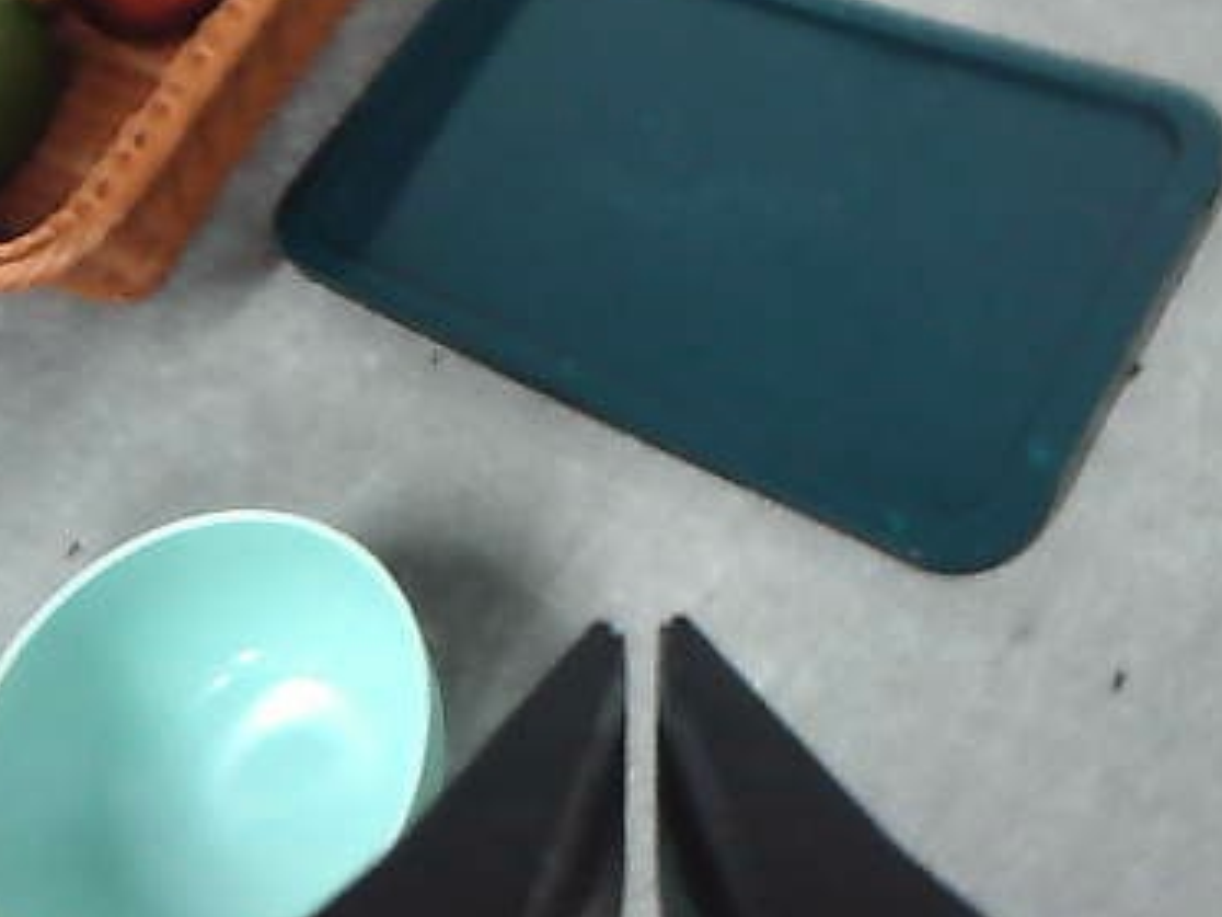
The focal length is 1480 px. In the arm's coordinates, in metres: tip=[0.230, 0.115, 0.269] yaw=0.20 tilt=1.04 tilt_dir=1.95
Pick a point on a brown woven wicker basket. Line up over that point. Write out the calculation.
Brown woven wicker basket: pixel (136, 156)
Where the gripper would land: below the image
Offset right in the image ≈ -0.199 m
Offset up in the image ≈ 0.250 m
Image right, in the arm's axes = (cos(yaw), sin(yaw)) = (cos(0.20), sin(0.20)) = (0.980, 0.199)
Image up, in the arm's axes = (-sin(yaw), cos(yaw)) = (-0.199, 0.980)
Move = offset right · image right + offset up · image up = -0.199 · (0.980, 0.199) + 0.250 · (-0.199, 0.980) = (-0.245, 0.205) m
New position = tip + move = (0.230, 0.115) + (-0.245, 0.205) = (-0.015, 0.320) m
Length of the move = √((-0.245)² + 0.205²) = 0.319 m
Lined up before the move (within 0.02 m)? 0.319 ≥ 0.02, so no
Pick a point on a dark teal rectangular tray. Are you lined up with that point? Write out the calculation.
Dark teal rectangular tray: pixel (845, 251)
Where the gripper would land: below the image
Offset right in the image ≈ -0.003 m
Offset up in the image ≈ 0.224 m
Image right, in the arm's axes = (cos(yaw), sin(yaw)) = (cos(0.20), sin(0.20)) = (0.980, 0.199)
Image up, in the arm's axes = (-sin(yaw), cos(yaw)) = (-0.199, 0.980)
Move = offset right · image right + offset up · image up = -0.003 · (0.980, 0.199) + 0.224 · (-0.199, 0.980) = (-0.048, 0.219) m
New position = tip + move = (0.230, 0.115) + (-0.048, 0.219) = (0.182, 0.334) m
Length of the move = √((-0.048)² + 0.219²) = 0.224 m
Lined up (within 0.02 m)? 0.224 ≥ 0.02, so no
